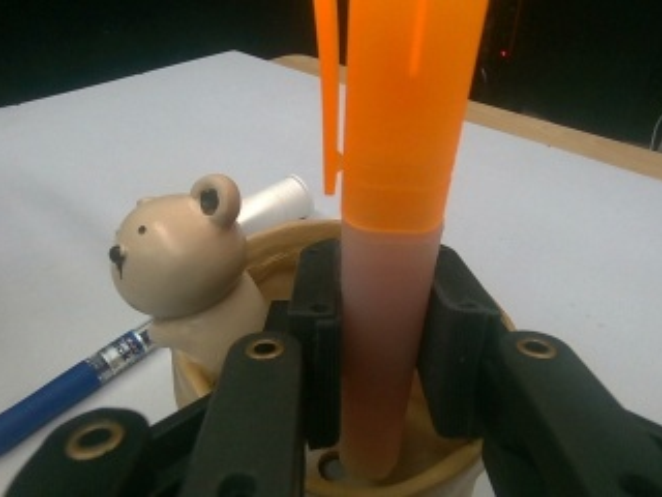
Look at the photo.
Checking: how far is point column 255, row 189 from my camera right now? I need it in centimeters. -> Around 29.4 centimeters
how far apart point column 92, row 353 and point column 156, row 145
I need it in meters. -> Around 0.204 meters
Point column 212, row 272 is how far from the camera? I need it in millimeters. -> Around 84 millimeters
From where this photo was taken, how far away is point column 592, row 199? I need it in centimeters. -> Around 27.9 centimeters
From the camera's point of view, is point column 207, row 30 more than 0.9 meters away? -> Yes
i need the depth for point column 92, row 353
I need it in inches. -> Around 7.4 inches
